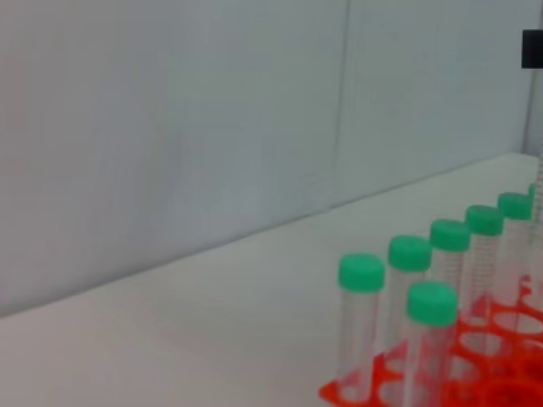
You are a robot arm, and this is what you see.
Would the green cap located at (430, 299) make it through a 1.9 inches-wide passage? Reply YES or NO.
YES
